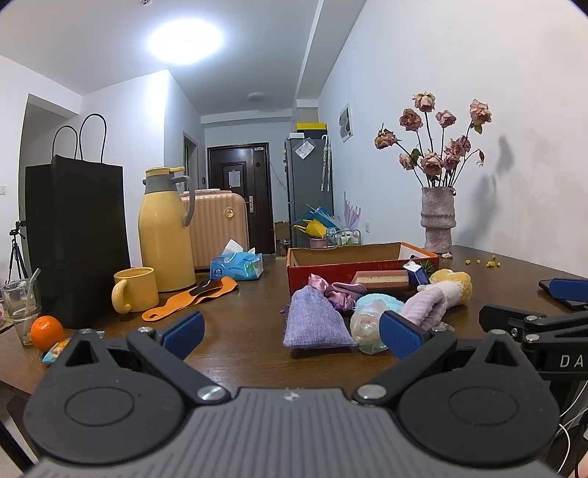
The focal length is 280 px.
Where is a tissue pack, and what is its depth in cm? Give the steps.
Pixel: (237, 267)
Edge pixels: (213, 259), (262, 261)
Apparent span = √((262 - 213)² + (261 - 259)²) = 49 px
Physical span ≈ 13.4 cm
Depth = focal length × physical span / apparent span = 280 × 13.4 / 49 = 76.6 cm
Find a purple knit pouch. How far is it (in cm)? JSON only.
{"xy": [314, 324], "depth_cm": 34.7}
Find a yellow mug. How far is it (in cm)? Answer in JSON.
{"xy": [134, 289], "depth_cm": 48.0}
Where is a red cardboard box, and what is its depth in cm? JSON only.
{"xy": [362, 266], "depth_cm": 53.0}
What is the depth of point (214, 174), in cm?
489.8
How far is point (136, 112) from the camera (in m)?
2.582
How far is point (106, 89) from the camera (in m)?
2.479
